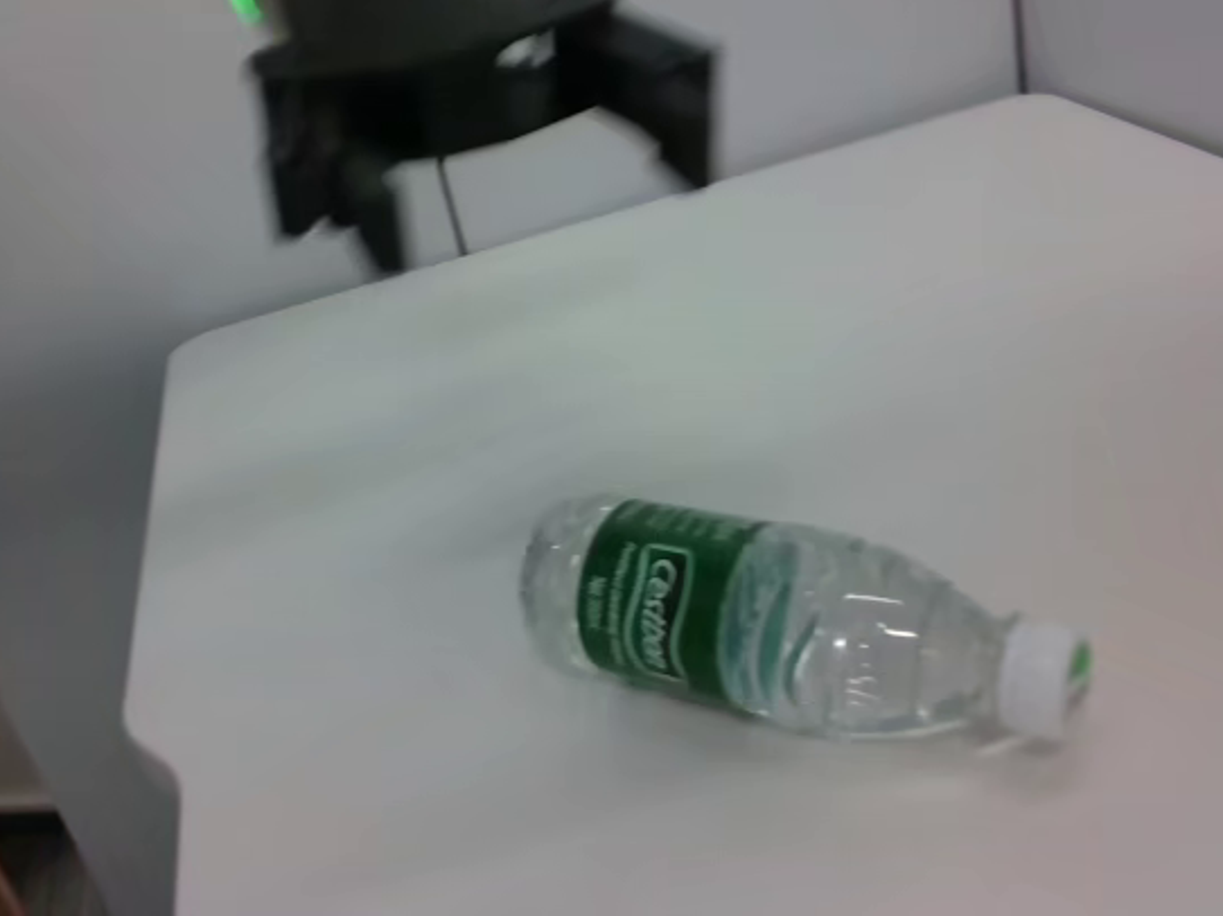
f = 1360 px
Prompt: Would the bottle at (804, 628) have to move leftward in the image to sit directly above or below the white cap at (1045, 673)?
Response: no

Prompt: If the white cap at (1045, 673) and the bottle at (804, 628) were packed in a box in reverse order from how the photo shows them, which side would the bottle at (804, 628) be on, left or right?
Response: right

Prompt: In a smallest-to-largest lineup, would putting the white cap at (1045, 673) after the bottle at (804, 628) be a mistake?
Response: yes

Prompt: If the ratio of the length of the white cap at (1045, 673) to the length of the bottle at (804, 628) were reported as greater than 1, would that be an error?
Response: yes

